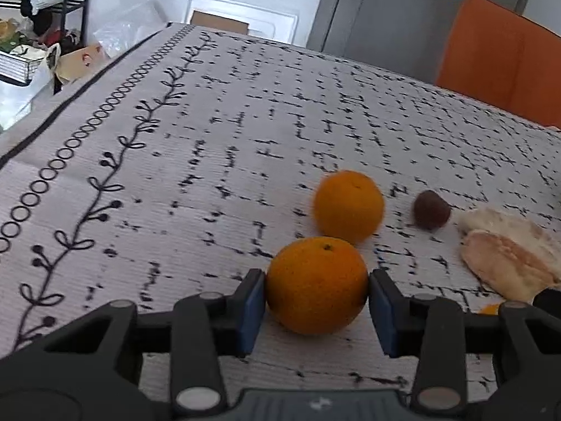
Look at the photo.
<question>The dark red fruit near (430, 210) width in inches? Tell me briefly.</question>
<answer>It's about 1.0 inches across.</answer>
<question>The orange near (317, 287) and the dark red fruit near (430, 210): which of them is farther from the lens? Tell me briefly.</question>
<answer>The dark red fruit lies farther out.</answer>
